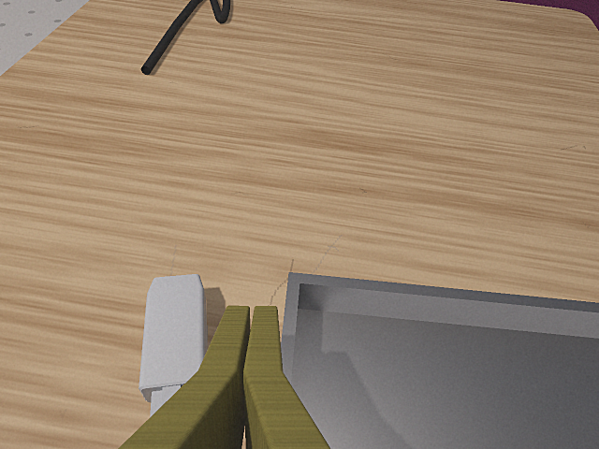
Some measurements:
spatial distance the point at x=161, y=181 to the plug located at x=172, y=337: 8.4 cm
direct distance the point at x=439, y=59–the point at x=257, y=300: 21.3 cm
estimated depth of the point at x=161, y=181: 19.2 cm
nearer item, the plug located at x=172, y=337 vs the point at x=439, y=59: The plug located at x=172, y=337
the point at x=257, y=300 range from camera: 15.5 cm
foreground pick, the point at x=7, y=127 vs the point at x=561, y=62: The point at x=7, y=127
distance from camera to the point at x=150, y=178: 19.2 cm
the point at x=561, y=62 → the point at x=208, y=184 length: 25.4 cm
